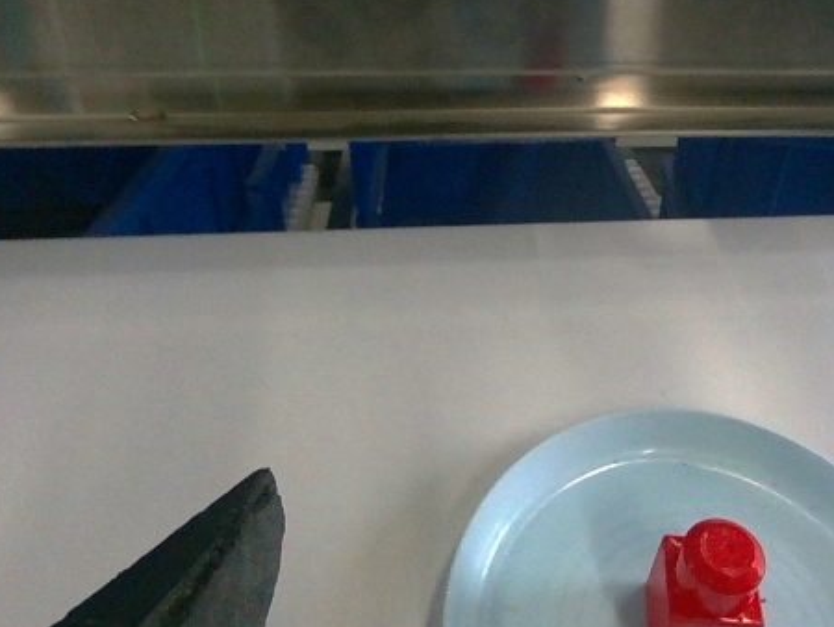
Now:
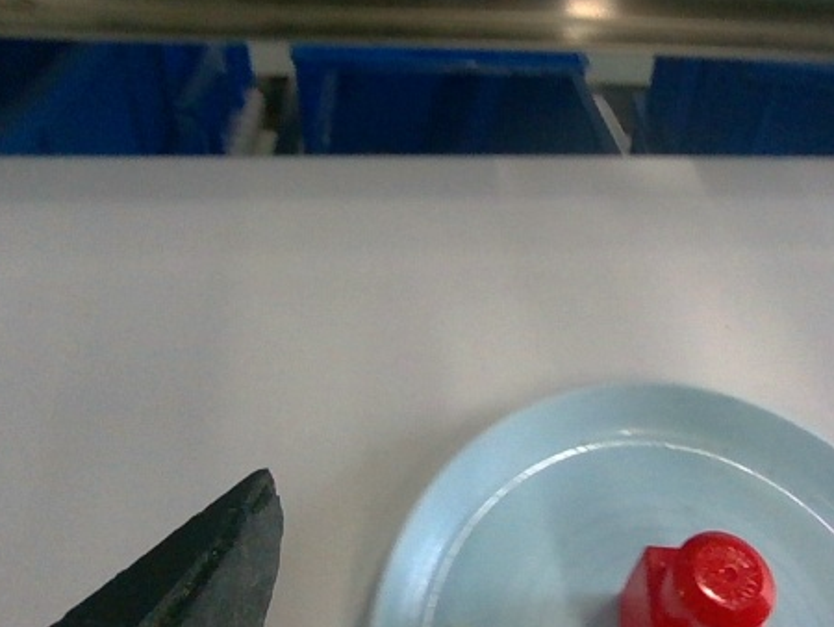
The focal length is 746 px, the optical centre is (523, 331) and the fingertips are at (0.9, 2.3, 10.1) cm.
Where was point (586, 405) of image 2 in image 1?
[615, 429]
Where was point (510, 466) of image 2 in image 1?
[552, 481]
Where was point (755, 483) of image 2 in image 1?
[761, 493]
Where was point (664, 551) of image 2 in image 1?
[678, 538]
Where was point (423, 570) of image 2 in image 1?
[483, 563]
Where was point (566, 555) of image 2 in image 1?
[600, 552]
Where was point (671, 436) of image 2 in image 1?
[689, 455]
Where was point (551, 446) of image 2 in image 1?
[585, 464]
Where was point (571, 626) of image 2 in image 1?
[606, 607]
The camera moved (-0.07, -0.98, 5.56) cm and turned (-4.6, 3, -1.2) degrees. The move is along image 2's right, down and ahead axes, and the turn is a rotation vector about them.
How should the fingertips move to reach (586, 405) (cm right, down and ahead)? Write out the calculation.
Same point in image 1: (615, 429)
Lens distortion: small
With the camera's turn undone = (615, 429) rotated by (4.6, -3, 1.2) degrees = (574, 370)
Parallax in y = 370 - 405 = -35 px
Pixels from centre = 370 - 331 = 39 px
Depth = (focal length * move down - pixels from centre * move ahead) / parallax = (746 * (-0.98) - 39 * 5.56) / (-35) = (-731.08 - 216.84) / (-35) = -947.92 / (-35) = 27.1 cm
Right of the camera = (x - centre x) * depth / focal length = (586 - 523) * 27.1 / 746 = 2.3 cm
Down from the camera = (y - centre y) * depth / focal length = (405 - 331) * 27.1 / 746 = 2.7 cm
Offset = (right, down, depth) - fingertips = (2.3, 2.7, 27.1) - (0.9, 2.3, 10.1) = (1.4, 0.4, 17.0) cm
Between the fingers? no
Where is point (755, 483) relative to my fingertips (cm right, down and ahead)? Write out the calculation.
Same point in image 1: (761, 493)
Lens distortion: small
With the camera's turn undone = (761, 493) rotated by (4.6, -3, 1.2) degrees = (713, 434)
Parallax in y = 434 - 483 = -49 px
Pixels from centre = 434 - 331 = 103 px
Depth = (focal length * move down - pixels from centre * move ahead) / parallax = (746 * (-0.98) - 103 * 5.56) / (-49) = (-731.08 - 572.68) / (-49) = -1303.76 / (-49) = 26.6 cm
Right of the camera = (x - centre x) * depth / focal length = (755 - 523) * 26.6 / 746 = 8.3 cm
Down from the camera = (y - centre y) * depth / focal length = (483 - 331) * 26.6 / 746 = 5.4 cm
Offset = (right, down, depth) - fingertips = (8.3, 5.4, 26.6) - (0.9, 2.3, 10.1) = (7.4, 3.1, 16.5) cm
Between the fingers? no
